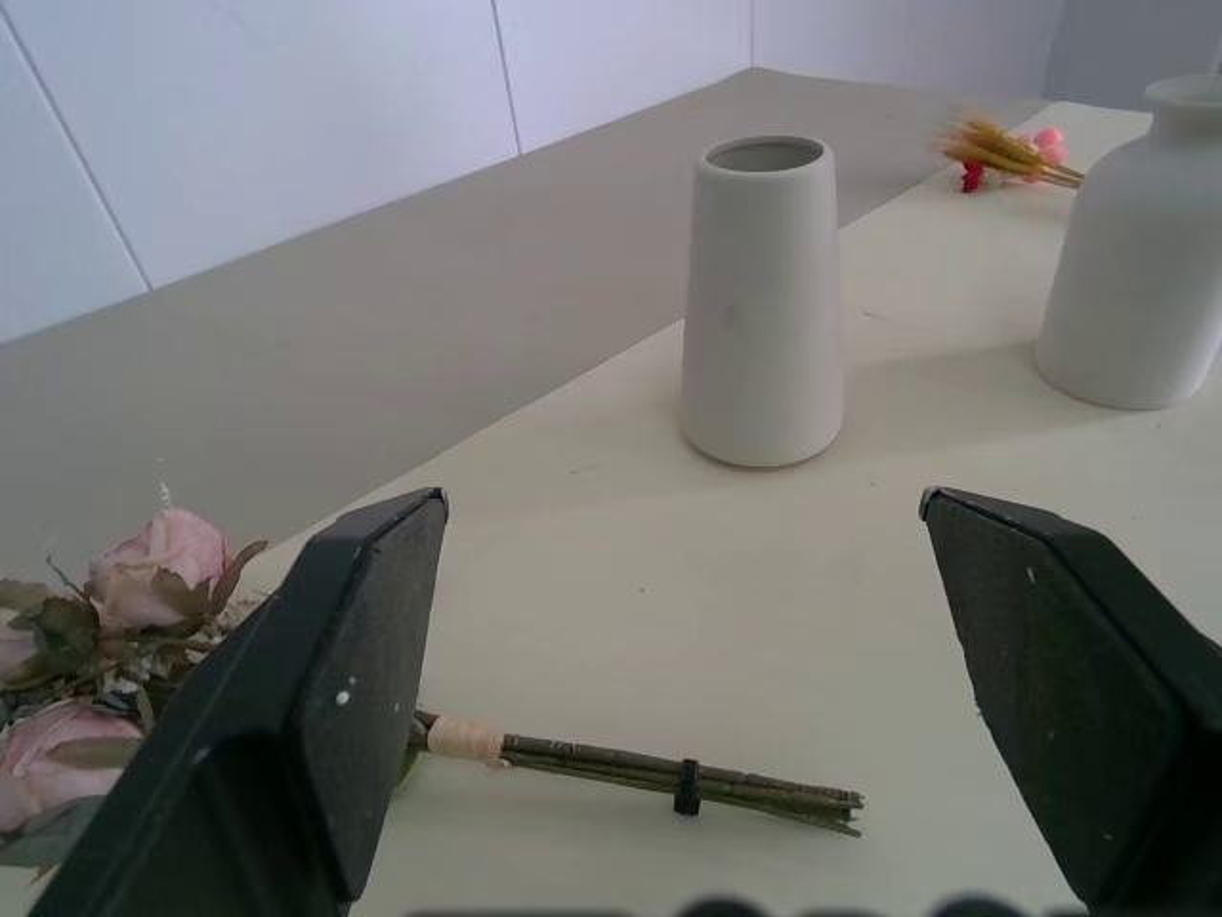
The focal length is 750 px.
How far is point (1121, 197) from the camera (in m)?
0.32
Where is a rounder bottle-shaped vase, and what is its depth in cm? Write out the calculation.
Pixel: (760, 335)
Endpoints: (762, 138), (762, 465)
Span in pixels = 465 - 138 = 327 px
True span: about 14.3 cm
Depth = focal length * true span / span in pixels = 750 * 14.3 / 327 = 32.8 cm
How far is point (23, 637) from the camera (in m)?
0.22
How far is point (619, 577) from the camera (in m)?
0.31
